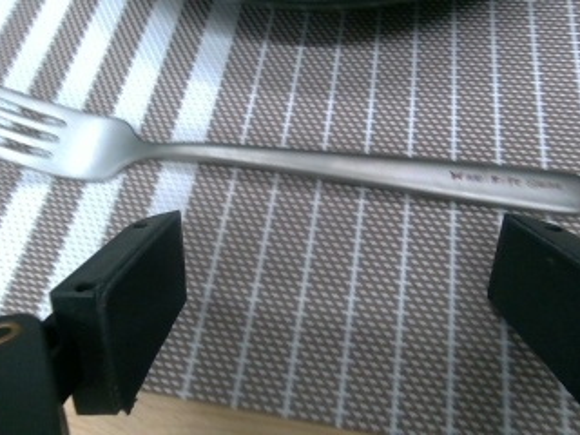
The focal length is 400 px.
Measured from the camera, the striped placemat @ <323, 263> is 0.107m away.
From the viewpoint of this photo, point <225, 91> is 0.131m away.
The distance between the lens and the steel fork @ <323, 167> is 0.113m.
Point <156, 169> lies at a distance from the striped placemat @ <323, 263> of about 0.059m.
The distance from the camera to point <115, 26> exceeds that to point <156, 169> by 0.024m.
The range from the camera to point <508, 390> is 0.092m.
